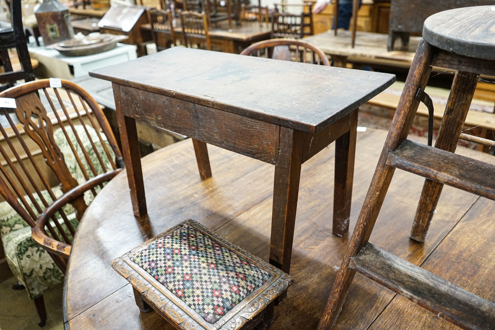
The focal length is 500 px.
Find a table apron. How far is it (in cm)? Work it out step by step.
Location: (203, 123)
Opposite edges: (120, 97), (277, 146)
Span in the image = √((277 − 120)² + (146 − 97)²) = 164 px
Real span ≈ 48.3 cm
Distance = focal length × real span / span in the image = 500 × 48.3 / 164 = 147.3 cm
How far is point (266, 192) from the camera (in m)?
2.000
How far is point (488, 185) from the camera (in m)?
1.077
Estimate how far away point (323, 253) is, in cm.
166.3
